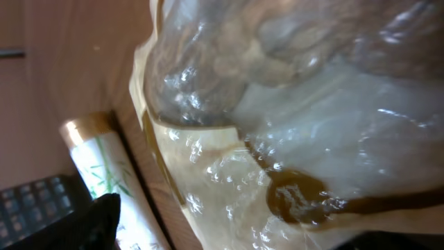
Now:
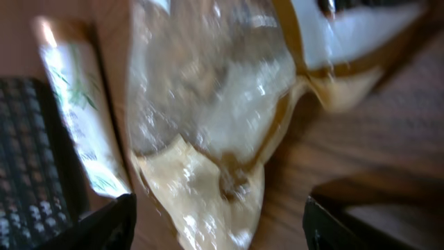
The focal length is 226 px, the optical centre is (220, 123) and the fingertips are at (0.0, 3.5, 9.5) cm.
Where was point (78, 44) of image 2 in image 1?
[103, 135]
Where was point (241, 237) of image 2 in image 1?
out of view
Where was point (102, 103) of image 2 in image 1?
[136, 187]
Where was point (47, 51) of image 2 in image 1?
[73, 149]
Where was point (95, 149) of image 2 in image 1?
[138, 240]
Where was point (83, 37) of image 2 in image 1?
[106, 127]
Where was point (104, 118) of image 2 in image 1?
[141, 202]
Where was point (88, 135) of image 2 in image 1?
[128, 225]
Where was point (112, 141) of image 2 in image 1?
[155, 226]
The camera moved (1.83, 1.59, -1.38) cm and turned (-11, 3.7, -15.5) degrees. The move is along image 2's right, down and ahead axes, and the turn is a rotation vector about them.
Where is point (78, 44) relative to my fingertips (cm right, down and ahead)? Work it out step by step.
In image 1: (103, 135)
Lens distortion: small, but the shift is too small to rely on once the turn is undone
Depth by eye ≈ 22.3 cm
Right of the camera ≈ -14.1 cm
Down from the camera ≈ -8.0 cm
Offset = (right, down, depth) − fingertips = (-14.1, -8.0, 22.3) − (0.0, 3.5, 9.5) = (-14.1, -11.5, 12.8) cm
Between the fingers? no
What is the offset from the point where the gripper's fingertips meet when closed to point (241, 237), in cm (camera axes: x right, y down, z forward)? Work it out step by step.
In image 1: out of view, so can't triangulate
Depth by eye ≈ 12.4 cm
Right of the camera = (x − centre x) × depth / focal length = (241 − 220) × 12.4 / 226 = 1.2 cm
Down from the camera = (y − centre y) × depth / focal length = (237 − 123) × 12.4 / 226 = 6.3 cm
Offset = (right, down, depth) − fingertips = (1.2, 6.3, 12.4) − (0.0, 3.5, 9.5) = (1.2, 2.8, 2.9) cm
Between the fingers? no
